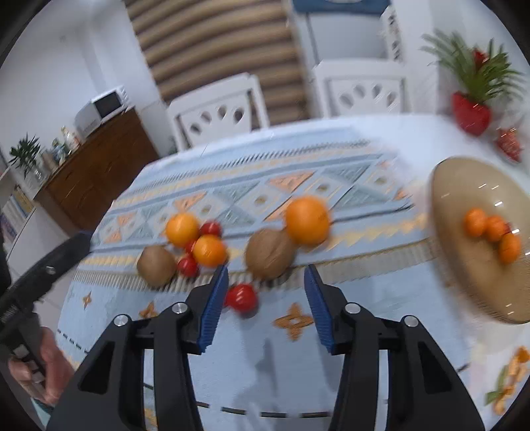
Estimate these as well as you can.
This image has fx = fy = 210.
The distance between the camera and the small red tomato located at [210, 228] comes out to 291 mm.
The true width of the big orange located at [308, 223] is 52 mm.
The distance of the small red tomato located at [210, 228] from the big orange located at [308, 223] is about 144 mm.
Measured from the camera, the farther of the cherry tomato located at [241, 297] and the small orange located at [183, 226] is the small orange.
